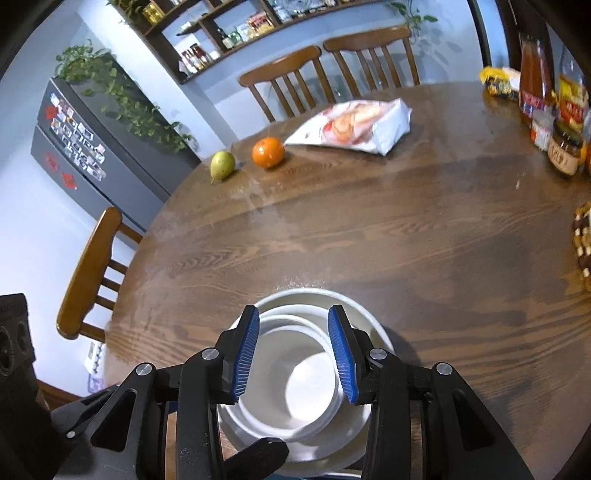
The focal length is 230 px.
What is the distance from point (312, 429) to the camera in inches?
3.79

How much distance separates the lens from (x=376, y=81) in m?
0.829

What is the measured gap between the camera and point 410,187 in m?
0.240

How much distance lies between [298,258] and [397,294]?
11.8cm

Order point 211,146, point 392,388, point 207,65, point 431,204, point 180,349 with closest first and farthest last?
1. point 392,388
2. point 431,204
3. point 180,349
4. point 207,65
5. point 211,146

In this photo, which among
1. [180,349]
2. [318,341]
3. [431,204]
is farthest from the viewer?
[180,349]

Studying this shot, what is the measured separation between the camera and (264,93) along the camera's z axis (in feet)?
3.380

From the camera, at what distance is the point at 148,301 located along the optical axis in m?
0.357

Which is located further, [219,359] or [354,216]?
[354,216]

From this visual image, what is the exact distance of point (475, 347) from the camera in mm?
127

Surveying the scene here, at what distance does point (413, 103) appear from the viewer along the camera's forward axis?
339 millimetres

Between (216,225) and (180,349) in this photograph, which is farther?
(216,225)

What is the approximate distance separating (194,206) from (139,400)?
47.8cm

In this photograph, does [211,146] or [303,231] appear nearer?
[303,231]

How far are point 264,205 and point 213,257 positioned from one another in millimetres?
110

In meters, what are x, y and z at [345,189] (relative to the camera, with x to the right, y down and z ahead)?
(0.068, -0.083, 0.285)

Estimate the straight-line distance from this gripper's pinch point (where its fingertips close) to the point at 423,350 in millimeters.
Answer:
114

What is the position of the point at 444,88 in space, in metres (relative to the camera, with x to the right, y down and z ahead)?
(0.344, -0.373, 0.330)

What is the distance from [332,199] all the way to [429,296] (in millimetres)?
169

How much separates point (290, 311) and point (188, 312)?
0.682 feet

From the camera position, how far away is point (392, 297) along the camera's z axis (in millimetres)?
186

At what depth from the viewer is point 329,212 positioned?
27.5cm

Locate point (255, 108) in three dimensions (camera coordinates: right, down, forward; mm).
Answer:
(-232, -875, 1176)

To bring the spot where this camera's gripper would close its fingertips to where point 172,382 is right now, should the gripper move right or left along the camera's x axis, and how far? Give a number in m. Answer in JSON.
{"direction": "left", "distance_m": 0.043}

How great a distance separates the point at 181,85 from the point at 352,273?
1.371 metres

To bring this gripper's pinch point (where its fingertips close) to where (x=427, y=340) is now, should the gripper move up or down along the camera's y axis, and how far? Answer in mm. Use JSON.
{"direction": "down", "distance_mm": 35}

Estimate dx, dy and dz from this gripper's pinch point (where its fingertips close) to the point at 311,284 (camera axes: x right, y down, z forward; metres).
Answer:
(0.018, -0.004, 0.102)
